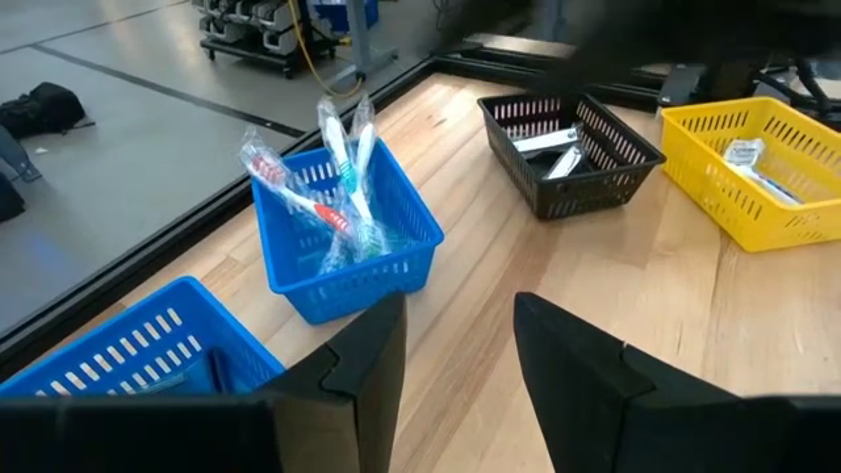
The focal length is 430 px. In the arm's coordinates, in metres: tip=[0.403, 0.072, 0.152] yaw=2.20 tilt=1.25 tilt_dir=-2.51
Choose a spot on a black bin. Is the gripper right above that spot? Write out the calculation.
Black bin: at (565, 157)
Going straight down, the gripper lands: below the picture
Offset right in the picture ≈ 0.125 m
Offset up in the picture ≈ 0.300 m
Picture right, in the arm's axes = (cos(yaw), sin(yaw)) = (cos(2.20), sin(2.20)) = (-0.589, 0.808)
Picture up, in the arm's axes = (-sin(yaw), cos(yaw)) = (-0.808, -0.589)
Move = offset right · picture right + offset up · picture up = 0.125 · (-0.589, 0.808) + 0.300 · (-0.808, -0.589) = (-0.316, -0.076) m
Target = tip + move = (0.403, 0.072) + (-0.316, -0.076) = (0.087, -0.004) m
Length of the move = √((-0.316)² + (-0.076)²) = 0.325 m
Lined up (within 0.02 m)? 0.325 ≥ 0.02, so no
